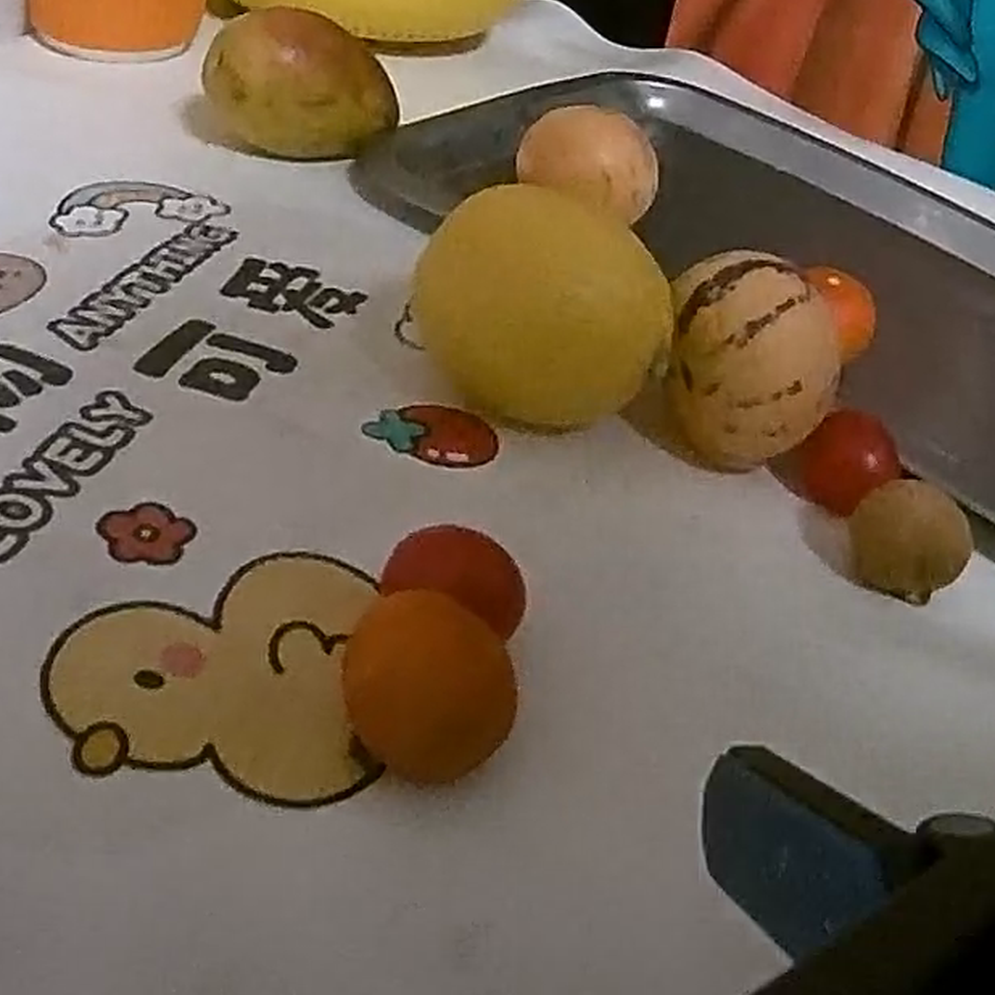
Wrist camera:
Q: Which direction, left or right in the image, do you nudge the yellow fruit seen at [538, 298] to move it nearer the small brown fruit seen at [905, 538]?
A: right
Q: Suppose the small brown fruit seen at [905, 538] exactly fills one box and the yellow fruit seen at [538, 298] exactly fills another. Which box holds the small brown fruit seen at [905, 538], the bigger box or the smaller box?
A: the smaller box
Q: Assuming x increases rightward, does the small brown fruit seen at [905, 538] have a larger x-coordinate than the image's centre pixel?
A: yes
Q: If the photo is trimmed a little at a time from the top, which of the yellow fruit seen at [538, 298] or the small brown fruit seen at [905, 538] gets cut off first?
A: the yellow fruit
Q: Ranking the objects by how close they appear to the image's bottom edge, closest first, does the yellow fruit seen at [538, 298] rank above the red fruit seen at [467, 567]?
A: no
